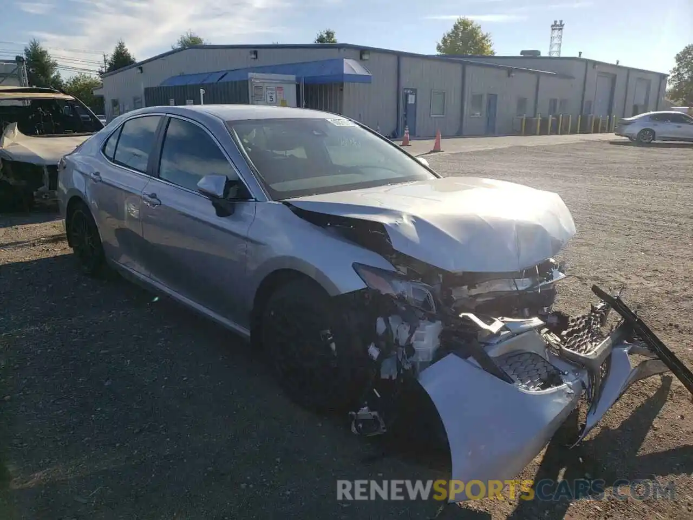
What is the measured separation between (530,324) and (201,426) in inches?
74.2

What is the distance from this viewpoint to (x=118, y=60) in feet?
216

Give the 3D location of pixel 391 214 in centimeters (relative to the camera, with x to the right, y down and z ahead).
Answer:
(23, -23, 275)

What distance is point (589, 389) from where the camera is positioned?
8.84 feet

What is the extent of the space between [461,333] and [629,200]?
8.44 meters

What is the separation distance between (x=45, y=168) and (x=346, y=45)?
20.4m

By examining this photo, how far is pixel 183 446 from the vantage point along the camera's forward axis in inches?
114

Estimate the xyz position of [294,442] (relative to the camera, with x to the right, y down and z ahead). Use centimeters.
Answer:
(-28, 98, 291)

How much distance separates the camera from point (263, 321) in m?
3.23

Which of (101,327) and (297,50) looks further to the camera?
(297,50)

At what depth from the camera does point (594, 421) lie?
2639mm

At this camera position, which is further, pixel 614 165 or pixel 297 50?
pixel 297 50

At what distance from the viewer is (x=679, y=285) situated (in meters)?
5.16

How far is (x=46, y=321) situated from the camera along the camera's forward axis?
443cm

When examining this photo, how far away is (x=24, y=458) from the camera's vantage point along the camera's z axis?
2766 millimetres

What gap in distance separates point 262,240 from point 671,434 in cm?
253

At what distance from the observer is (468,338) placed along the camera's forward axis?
2.56 meters

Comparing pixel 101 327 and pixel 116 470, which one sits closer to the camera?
pixel 116 470

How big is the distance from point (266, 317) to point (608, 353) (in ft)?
6.24

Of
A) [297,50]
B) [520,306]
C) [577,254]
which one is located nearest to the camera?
[520,306]

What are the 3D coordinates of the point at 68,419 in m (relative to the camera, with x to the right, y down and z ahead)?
(-1.60, 0.92, 3.11)

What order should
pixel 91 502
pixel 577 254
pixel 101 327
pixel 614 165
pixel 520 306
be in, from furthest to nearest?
pixel 614 165 > pixel 577 254 > pixel 101 327 > pixel 520 306 > pixel 91 502

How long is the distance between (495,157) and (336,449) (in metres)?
16.1
